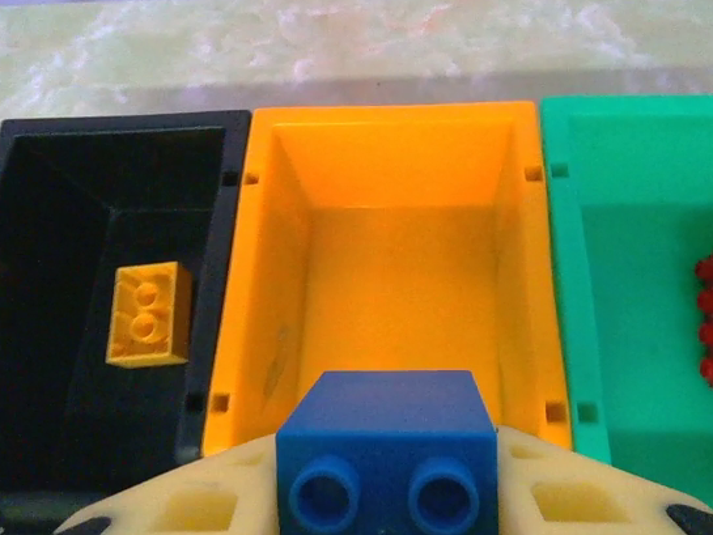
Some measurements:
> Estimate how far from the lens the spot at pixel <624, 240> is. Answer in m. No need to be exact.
0.25 metres
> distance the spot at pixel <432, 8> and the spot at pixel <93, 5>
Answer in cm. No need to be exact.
24 centimetres
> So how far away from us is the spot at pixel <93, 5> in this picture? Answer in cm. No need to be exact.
37 centimetres
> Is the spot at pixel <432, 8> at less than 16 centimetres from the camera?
no
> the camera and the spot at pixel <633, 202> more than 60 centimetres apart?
no
